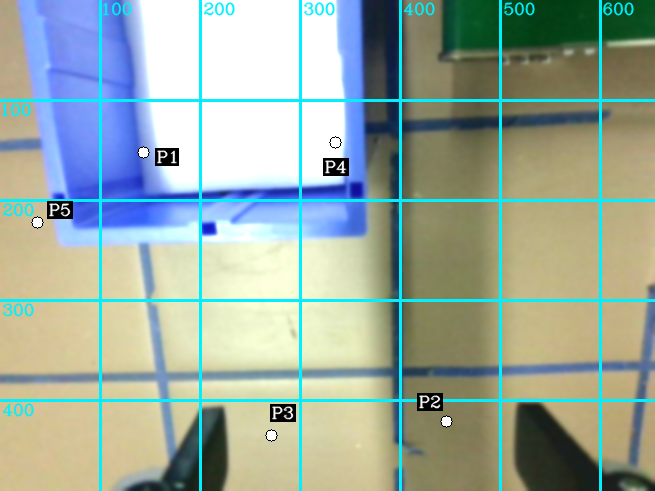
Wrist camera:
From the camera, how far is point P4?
38.6 centimetres
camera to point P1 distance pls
39.4 centimetres
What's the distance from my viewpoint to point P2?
48.3 centimetres
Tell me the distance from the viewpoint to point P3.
49.8 centimetres
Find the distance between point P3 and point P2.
18.2 centimetres
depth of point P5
45.2 centimetres
